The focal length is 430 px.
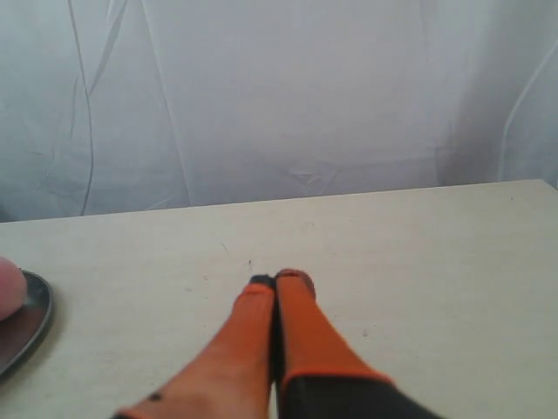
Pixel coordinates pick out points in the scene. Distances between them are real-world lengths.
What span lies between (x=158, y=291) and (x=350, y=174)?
442mm

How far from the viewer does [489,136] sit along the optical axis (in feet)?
2.56

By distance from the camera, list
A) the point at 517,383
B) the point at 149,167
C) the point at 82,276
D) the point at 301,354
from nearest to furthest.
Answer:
1. the point at 301,354
2. the point at 517,383
3. the point at 82,276
4. the point at 149,167

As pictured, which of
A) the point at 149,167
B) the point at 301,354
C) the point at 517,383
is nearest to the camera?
the point at 301,354

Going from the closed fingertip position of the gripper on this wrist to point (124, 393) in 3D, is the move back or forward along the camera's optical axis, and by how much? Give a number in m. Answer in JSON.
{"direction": "forward", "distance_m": 0.261}

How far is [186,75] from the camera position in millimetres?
725

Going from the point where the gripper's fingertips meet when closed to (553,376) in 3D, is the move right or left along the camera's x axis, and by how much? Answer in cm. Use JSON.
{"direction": "right", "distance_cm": 22.6}

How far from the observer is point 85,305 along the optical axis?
1.643ft

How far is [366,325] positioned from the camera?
427 mm

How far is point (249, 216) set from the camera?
26.05 inches

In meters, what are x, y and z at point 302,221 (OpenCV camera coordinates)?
(0.036, 0.044, 0.634)

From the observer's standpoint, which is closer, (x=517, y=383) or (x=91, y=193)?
(x=517, y=383)

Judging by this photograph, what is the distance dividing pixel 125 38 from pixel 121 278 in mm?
389

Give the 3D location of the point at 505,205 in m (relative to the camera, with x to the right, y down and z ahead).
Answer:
(0.326, 0.020, 0.621)

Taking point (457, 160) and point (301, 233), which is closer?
point (301, 233)

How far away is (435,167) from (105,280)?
0.60 m

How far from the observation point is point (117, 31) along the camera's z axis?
692 mm

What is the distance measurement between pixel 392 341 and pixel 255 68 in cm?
48.6

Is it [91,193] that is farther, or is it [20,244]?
[91,193]

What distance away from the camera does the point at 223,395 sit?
0.209 feet

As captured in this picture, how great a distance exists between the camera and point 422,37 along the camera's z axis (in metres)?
0.69

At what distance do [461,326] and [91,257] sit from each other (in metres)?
0.47

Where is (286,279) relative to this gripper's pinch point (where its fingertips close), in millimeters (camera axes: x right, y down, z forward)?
(3, -9, -8)

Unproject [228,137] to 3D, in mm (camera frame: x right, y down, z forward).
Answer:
(-89, -98, 780)

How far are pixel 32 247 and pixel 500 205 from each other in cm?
68.3

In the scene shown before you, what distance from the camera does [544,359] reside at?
371 mm

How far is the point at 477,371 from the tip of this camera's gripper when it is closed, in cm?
32.2
